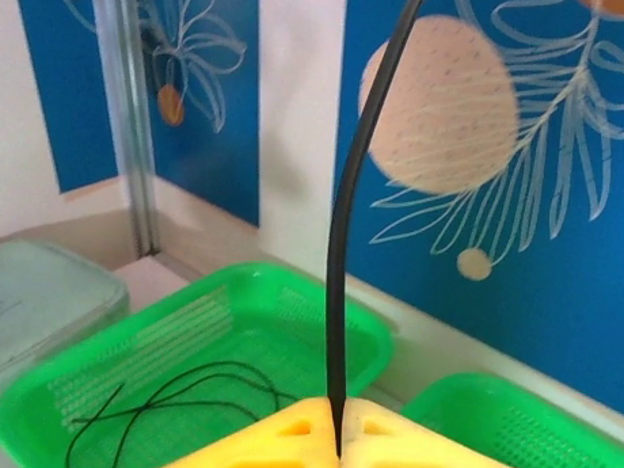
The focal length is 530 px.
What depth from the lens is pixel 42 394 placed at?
544 millimetres

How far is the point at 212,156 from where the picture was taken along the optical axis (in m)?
0.77

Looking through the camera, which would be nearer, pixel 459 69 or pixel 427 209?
pixel 459 69

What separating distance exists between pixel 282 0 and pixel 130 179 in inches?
17.38

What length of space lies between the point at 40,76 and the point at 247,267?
0.39 metres

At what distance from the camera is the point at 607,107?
403 millimetres

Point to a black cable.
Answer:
(337, 307)

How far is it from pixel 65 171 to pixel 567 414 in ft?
2.45

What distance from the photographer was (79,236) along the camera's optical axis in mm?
874

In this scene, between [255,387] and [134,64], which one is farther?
[134,64]

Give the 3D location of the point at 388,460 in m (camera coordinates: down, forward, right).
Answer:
(0.030, 0.071, 0.010)

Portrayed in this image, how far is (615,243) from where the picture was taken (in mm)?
434

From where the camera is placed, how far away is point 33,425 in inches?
20.73

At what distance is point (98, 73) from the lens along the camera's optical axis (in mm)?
797

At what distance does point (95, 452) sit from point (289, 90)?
453 millimetres

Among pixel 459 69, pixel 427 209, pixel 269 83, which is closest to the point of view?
pixel 459 69

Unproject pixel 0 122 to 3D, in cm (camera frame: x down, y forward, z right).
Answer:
(-14.8, 72.3, -41.5)

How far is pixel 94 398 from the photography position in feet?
1.94
